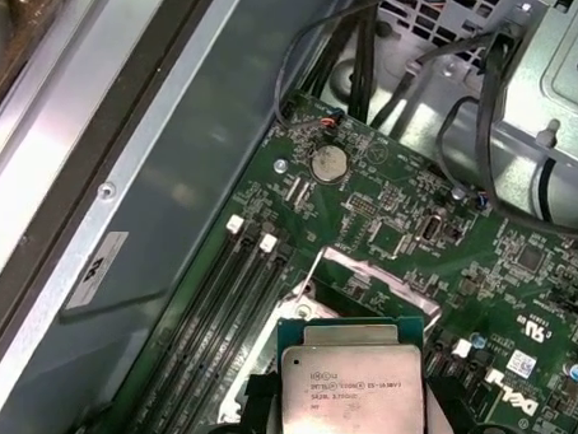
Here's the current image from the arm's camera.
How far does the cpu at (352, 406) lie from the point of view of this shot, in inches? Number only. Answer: 5.8
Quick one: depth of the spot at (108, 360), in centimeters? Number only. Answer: 26.5
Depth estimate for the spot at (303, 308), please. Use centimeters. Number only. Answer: 27.3
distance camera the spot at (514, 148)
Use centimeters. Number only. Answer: 28.7
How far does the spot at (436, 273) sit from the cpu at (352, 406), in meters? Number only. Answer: 0.145
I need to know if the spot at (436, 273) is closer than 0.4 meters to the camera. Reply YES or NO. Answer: YES
